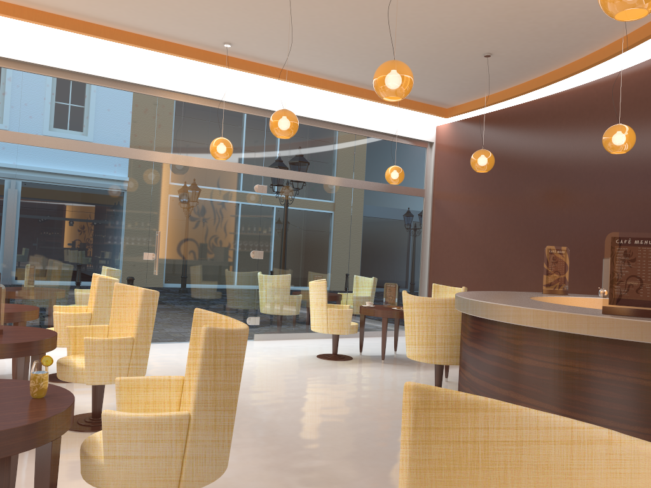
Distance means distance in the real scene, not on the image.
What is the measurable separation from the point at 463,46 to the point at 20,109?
18.0ft

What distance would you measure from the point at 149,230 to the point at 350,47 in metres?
3.63

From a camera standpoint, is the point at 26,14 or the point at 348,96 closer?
the point at 26,14

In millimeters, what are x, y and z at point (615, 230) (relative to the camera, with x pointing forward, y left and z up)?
(6855, -3528, 158)

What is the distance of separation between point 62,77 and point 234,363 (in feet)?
20.3

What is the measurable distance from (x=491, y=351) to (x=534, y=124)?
587 centimetres

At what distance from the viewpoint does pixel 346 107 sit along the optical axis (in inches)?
364

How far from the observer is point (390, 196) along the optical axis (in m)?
9.81

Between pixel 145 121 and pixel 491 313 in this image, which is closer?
pixel 491 313

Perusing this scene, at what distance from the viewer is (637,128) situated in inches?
260

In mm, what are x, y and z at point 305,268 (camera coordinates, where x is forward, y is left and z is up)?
(8955, 318, -389)

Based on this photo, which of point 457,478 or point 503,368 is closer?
point 457,478

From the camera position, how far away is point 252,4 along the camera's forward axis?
20.0 ft

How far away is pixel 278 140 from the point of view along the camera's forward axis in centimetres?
870

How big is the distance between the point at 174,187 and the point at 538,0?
5.06 metres

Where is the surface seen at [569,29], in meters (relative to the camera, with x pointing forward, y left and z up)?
(6.29, -2.73, 2.40)

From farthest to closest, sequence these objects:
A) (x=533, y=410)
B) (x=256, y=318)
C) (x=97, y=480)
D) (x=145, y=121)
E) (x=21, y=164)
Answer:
1. (x=256, y=318)
2. (x=145, y=121)
3. (x=21, y=164)
4. (x=97, y=480)
5. (x=533, y=410)

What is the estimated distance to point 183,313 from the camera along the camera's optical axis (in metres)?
7.96

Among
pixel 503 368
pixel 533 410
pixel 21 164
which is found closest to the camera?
pixel 533 410

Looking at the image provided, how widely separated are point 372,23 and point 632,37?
113 inches

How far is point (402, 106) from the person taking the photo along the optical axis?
9.25 m

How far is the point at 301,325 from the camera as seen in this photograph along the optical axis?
892 centimetres

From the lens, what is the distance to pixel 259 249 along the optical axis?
8.54 m
